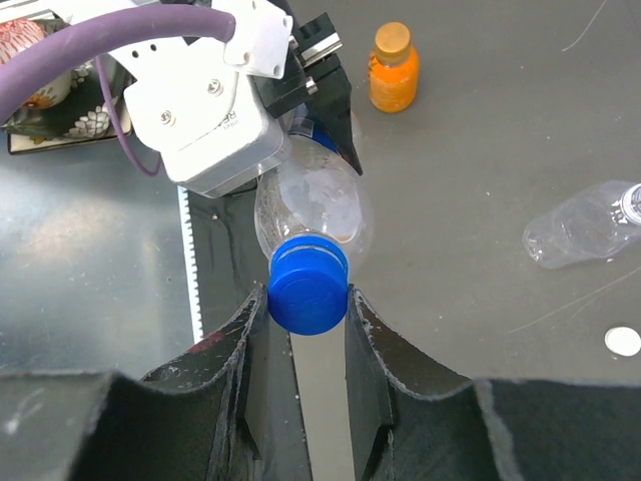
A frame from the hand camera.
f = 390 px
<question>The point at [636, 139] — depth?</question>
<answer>That's 0.485m.</answer>
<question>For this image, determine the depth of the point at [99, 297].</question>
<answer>Estimated at 0.556m.</answer>
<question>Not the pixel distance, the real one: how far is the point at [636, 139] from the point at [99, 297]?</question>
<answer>Roughly 0.743m in a straight line.</answer>
